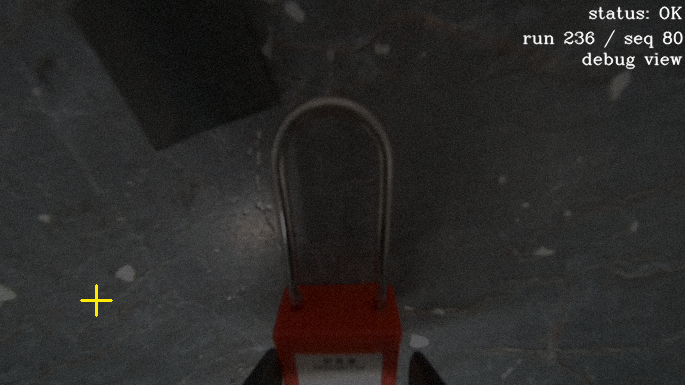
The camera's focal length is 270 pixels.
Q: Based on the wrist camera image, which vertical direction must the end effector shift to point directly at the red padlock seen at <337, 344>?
up
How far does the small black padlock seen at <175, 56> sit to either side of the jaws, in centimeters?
left: 3.4
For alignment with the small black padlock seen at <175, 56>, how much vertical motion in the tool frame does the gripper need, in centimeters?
up: 8.9
